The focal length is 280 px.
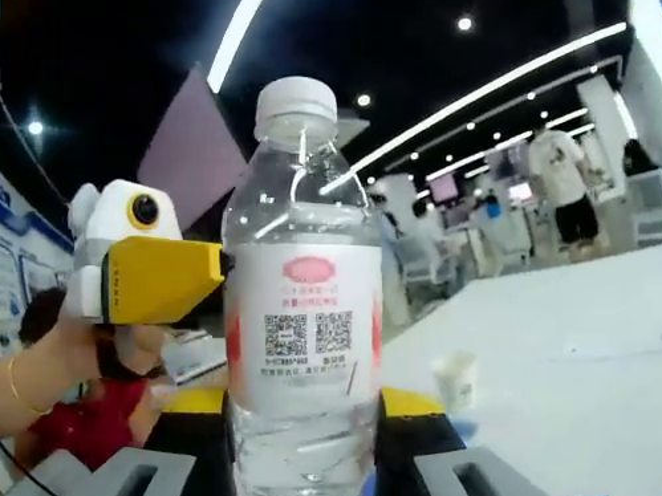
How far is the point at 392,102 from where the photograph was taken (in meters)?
3.366

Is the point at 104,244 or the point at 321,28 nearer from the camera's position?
the point at 104,244

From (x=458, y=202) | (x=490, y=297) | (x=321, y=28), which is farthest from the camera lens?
(x=458, y=202)

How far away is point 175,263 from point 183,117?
75.7cm

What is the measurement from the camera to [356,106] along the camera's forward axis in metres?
3.272

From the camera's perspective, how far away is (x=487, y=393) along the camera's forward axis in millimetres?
353

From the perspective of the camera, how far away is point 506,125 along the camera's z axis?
4.386 m

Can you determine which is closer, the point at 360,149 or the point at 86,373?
the point at 86,373

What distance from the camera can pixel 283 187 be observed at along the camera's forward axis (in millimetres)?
85

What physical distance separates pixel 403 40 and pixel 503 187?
6.304ft

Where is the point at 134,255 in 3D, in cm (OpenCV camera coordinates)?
(-5.8, 0.1, 6.9)

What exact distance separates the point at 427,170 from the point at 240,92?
3.928m

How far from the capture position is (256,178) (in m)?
0.091

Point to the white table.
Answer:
[616, 418]

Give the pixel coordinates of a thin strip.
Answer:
(629, 345)

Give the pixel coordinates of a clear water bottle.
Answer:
(304, 338)

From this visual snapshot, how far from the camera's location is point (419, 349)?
63.6 cm

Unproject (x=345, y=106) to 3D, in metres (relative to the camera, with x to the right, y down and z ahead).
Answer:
(0.216, -1.781, 3.237)

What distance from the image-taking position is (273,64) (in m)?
2.247

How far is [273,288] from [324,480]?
6.8 centimetres

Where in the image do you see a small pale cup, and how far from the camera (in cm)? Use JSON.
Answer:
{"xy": [454, 381], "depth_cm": 33.5}
